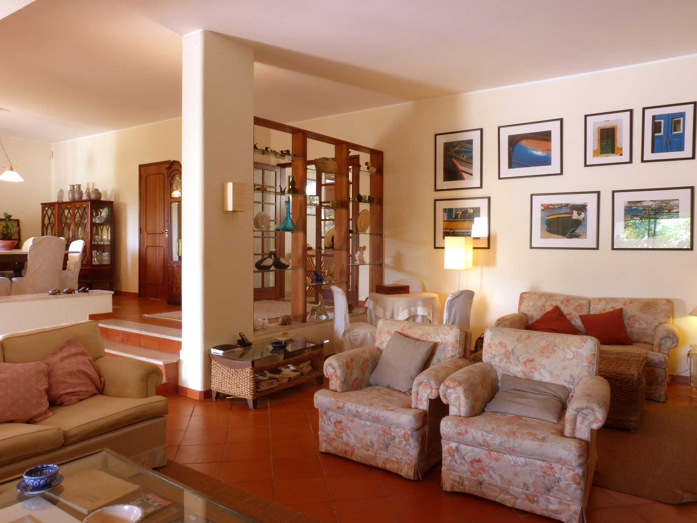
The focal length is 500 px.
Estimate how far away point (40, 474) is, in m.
1.95
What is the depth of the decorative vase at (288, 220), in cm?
537.5
